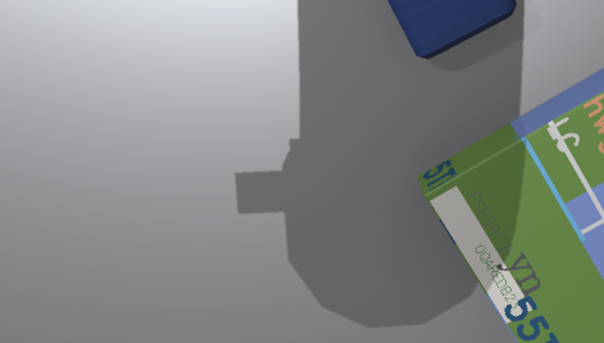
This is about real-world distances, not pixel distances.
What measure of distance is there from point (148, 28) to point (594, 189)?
18.9 centimetres

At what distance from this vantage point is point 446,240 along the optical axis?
16.67 inches

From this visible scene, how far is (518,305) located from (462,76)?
97 millimetres

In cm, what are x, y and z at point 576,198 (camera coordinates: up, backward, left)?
(-1.1, -39.2, -10.9)

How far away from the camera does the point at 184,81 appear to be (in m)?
0.399

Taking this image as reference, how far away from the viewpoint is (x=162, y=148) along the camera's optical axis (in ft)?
1.341

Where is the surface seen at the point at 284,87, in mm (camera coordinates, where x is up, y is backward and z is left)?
(34, -400, 7)

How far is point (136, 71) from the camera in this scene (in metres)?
0.398

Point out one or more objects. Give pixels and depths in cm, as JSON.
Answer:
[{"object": "box", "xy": [602, 215], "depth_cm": 39.5}]

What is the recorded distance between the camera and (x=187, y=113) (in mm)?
404

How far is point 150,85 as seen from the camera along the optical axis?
400mm

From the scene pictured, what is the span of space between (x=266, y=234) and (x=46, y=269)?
0.317ft

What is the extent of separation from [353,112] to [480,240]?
7.3cm

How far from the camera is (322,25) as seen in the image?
0.392 meters

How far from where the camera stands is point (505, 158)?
38.6cm
